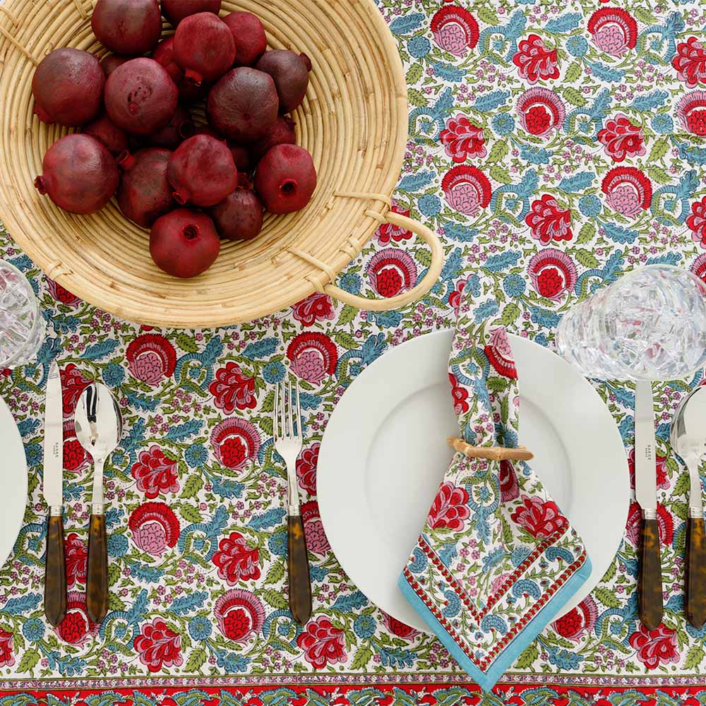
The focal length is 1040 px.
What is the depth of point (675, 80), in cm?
100.2
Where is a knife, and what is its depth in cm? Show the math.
Pixel: (54, 498)
Edges: (54, 361), (56, 623)
Size in the image = √((56 − 54)² + (623 − 361)²) = 262 px
Real size ≈ 23.6 cm
Distance from the camera = focal length × real size ÷ size in the image = 1040 × 23.6 ÷ 262 = 93.7 cm
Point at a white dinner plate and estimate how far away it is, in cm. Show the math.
Pixel: (418, 455)
Edges: (316, 481), (621, 440)
Size in the image = √((621 − 316)² + (481 − 440)²) = 308 px
Real size ≈ 27.6 cm
Distance from the camera = focal length × real size ÷ size in the image = 1040 × 27.6 ÷ 308 = 93.2 cm
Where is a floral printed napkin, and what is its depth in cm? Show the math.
Pixel: (489, 526)
Edges: (467, 300), (495, 681)
Size in the image = √((495 − 467)² + (681 − 300)²) = 382 px
Real size ≈ 33.5 cm
Distance from the camera = focal length × real size ÷ size in the image = 1040 × 33.5 ÷ 382 = 91.2 cm
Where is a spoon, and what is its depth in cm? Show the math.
Pixel: (99, 446)
Edges: (97, 383), (97, 622)
Size in the image = 622 − 383 = 239 px
Real size ≈ 21.6 cm
Distance from the camera = focal length × real size ÷ size in the image = 1040 × 21.6 ÷ 239 = 94.0 cm
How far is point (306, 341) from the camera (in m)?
0.973
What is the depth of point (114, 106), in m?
0.849
